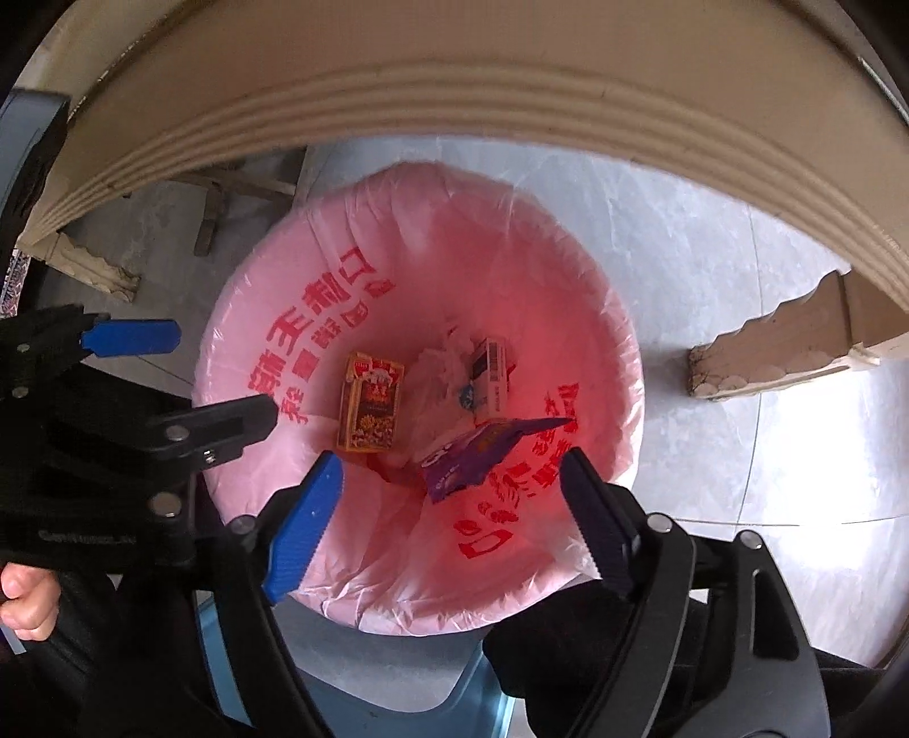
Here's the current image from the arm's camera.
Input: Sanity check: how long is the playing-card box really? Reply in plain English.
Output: Roughly 0.091m at its longest.
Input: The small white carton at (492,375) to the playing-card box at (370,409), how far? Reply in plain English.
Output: About 0.124m.
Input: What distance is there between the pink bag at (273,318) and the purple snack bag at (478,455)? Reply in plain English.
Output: About 0.171m, straight-line.
